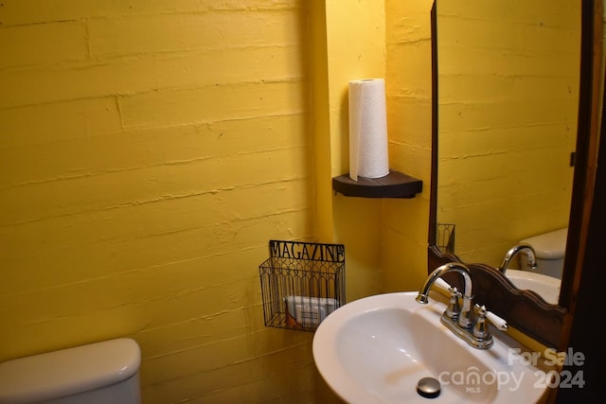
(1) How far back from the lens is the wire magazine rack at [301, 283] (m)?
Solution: 1.85
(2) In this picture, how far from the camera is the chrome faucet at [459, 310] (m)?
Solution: 1.46
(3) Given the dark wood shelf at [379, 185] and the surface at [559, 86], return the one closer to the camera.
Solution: surface at [559, 86]
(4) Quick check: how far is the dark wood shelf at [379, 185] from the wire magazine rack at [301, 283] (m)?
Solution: 0.43
